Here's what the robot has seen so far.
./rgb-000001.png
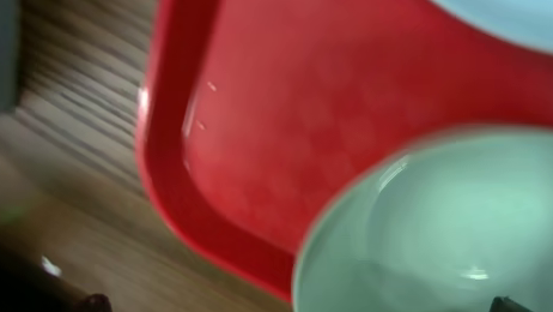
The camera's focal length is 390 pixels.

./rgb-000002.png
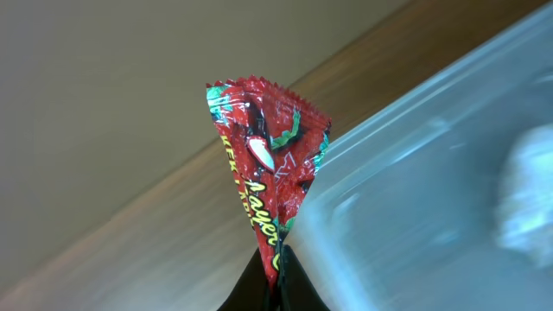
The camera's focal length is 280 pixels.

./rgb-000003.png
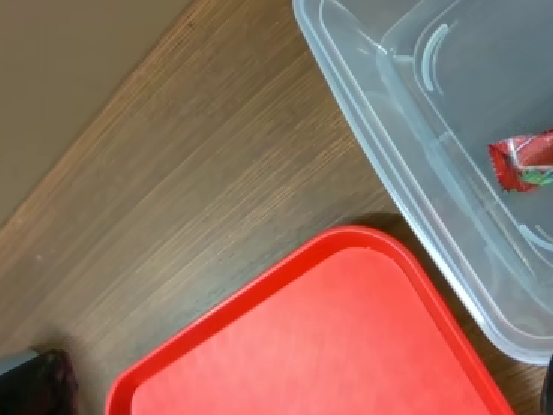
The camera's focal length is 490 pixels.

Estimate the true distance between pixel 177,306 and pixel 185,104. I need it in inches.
roughly 6.2 inches
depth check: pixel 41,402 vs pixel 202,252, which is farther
pixel 202,252
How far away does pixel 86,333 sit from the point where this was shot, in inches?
roughly 17.6 inches
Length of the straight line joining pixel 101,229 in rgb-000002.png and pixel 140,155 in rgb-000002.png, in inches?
roughly 5.1 inches
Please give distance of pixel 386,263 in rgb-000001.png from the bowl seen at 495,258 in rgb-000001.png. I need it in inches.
roughly 1.7 inches
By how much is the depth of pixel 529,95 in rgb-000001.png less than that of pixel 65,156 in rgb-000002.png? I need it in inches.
5.4 inches
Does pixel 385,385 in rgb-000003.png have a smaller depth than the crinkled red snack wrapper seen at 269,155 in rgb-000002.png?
nope
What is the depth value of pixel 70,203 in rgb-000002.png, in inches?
roughly 12.1 inches
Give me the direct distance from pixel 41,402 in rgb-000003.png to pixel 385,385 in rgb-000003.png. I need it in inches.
roughly 9.7 inches
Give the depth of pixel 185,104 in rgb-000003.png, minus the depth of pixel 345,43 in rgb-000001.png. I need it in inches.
9.7 inches
